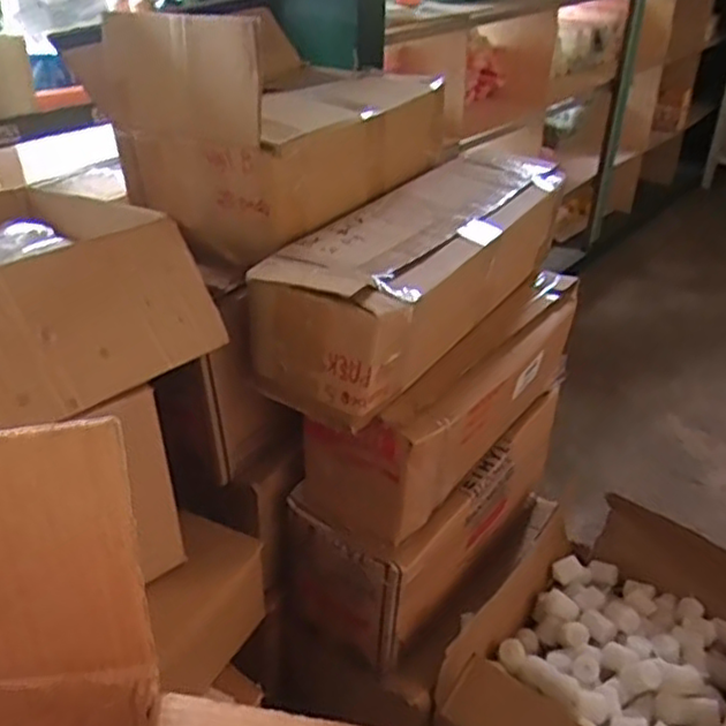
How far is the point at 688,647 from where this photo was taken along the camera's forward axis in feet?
3.55

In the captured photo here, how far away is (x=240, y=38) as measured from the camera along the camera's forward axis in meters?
0.79

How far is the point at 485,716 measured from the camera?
91.4cm

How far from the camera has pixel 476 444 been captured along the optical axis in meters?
0.94

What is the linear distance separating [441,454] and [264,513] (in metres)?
0.26

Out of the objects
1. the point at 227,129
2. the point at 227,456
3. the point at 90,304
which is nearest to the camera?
the point at 90,304

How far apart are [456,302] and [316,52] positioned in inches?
31.55

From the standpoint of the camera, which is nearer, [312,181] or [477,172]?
[312,181]

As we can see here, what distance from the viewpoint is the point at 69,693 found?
16.29 inches

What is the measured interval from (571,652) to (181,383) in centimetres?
69.8

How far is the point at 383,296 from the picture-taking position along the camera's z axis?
74.8 centimetres

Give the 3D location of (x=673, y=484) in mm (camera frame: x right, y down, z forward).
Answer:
(703, 275, 1659)

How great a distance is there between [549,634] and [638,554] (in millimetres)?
238

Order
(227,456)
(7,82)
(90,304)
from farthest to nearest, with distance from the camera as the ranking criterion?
(7,82)
(227,456)
(90,304)

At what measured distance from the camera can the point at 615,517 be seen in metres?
1.25

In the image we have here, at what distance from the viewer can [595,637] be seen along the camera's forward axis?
1.11m

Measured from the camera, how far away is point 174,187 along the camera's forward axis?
0.93 meters

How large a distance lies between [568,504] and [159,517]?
3.275ft

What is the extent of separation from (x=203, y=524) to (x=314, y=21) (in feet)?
3.44

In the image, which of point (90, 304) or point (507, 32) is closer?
point (90, 304)

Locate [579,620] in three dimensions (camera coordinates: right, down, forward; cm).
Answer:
(33.4, 39.8, 113.2)

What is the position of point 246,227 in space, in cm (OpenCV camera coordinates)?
(-14.1, -16.3, 88.3)

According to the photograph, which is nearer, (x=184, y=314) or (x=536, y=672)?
(x=184, y=314)
